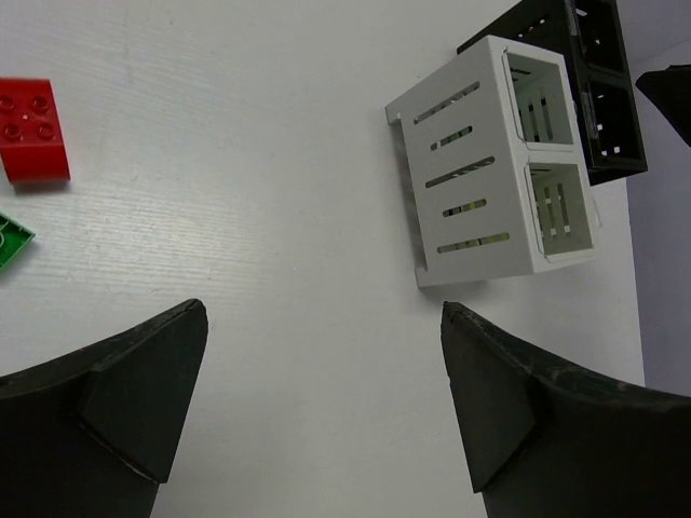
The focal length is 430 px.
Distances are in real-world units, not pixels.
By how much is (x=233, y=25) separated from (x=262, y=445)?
0.346 meters

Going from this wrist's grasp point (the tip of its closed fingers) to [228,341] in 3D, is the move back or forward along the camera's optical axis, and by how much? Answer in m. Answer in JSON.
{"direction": "forward", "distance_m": 0.173}

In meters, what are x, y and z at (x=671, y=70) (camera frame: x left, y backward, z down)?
(-0.278, -0.350, -0.160)

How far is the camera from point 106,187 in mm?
292

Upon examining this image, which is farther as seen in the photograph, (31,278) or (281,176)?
(281,176)

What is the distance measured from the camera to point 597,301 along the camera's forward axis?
0.591m

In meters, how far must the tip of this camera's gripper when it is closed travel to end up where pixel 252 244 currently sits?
0.205

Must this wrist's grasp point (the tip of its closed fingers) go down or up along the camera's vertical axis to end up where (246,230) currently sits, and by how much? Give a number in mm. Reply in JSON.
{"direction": "up", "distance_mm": 43}

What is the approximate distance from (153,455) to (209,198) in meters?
0.248

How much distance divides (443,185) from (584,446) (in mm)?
339

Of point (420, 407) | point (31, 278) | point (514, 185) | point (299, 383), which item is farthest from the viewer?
point (420, 407)

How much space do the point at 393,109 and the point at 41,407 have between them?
0.411 m

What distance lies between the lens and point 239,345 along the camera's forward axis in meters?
0.326

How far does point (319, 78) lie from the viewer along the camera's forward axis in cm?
39.6

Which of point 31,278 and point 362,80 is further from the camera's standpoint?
point 362,80

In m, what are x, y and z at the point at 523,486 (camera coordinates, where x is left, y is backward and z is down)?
(-0.036, -0.082, 0.044)

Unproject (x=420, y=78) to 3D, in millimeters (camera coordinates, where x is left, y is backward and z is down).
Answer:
(-92, -466, -204)

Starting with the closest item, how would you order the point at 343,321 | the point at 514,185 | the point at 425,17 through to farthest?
the point at 514,185 → the point at 343,321 → the point at 425,17

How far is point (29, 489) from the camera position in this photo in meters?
0.068

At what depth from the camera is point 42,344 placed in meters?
0.262

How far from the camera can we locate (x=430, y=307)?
0.430m

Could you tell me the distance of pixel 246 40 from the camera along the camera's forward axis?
0.362 m

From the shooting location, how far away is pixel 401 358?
1.321ft

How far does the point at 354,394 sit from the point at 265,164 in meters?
0.213

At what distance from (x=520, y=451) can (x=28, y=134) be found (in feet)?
0.944

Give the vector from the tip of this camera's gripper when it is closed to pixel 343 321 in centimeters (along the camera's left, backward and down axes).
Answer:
(-1.1, -22.7, 3.5)
